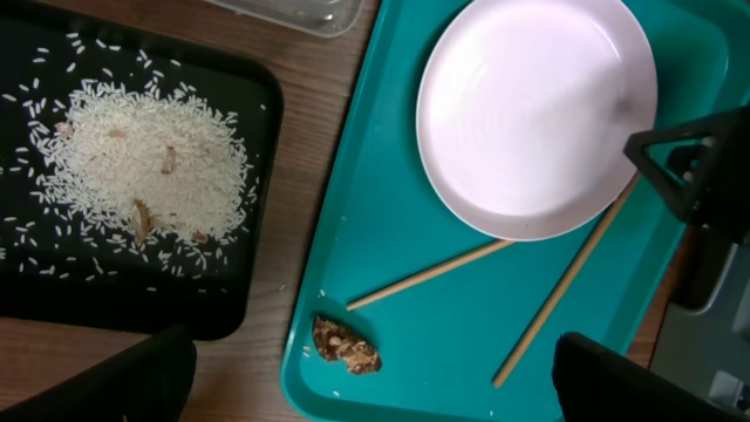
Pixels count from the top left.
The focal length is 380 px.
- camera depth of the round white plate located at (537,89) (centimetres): 28.6
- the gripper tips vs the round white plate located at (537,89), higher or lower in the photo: lower
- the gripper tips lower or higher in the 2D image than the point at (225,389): higher
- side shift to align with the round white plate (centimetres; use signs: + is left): -12.2
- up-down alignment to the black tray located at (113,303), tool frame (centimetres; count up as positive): -10.9
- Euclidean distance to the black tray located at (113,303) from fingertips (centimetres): 26.5
